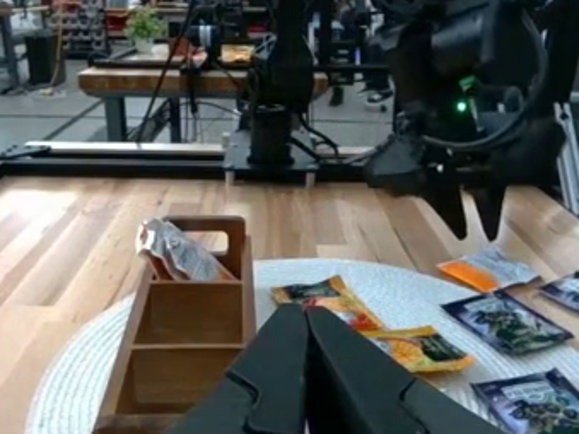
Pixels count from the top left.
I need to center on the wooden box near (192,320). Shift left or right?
My answer: left.
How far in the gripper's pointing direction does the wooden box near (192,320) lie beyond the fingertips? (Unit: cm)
That'd be 24.2 cm.
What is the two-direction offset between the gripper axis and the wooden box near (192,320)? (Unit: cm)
Move 5.9 cm left and 12.7 cm down.
